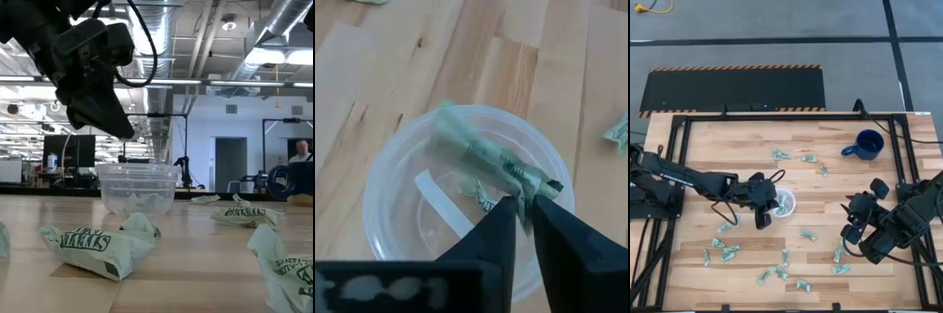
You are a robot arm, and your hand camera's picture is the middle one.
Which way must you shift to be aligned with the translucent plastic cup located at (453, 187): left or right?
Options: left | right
left
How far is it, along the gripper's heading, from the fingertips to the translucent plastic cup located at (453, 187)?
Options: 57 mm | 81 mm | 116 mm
81 mm
